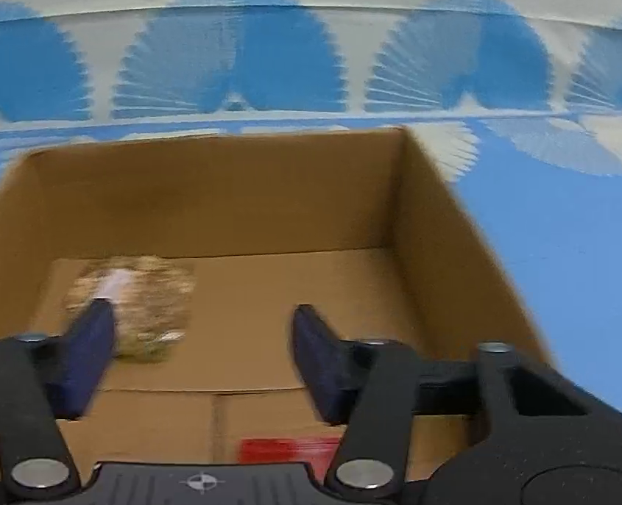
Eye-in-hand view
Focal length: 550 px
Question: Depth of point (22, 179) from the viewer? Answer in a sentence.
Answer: The camera sees point (22, 179) at a depth of 13.1 in.

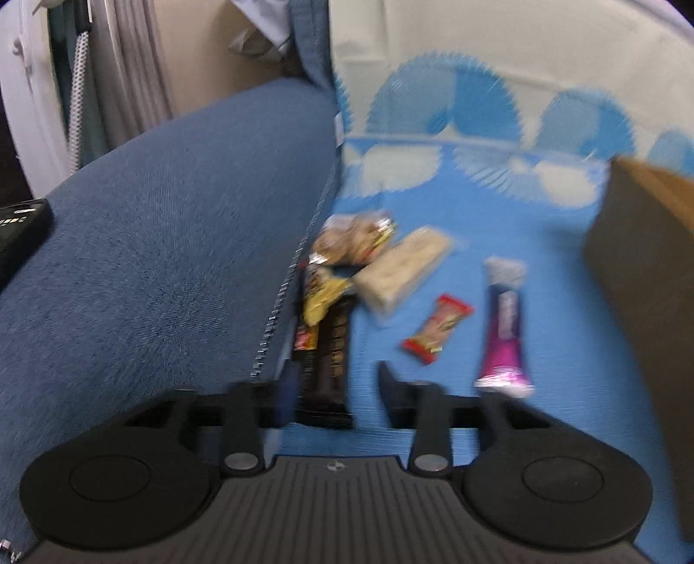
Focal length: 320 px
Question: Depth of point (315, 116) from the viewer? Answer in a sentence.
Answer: The camera sees point (315, 116) at a depth of 14.6 in.

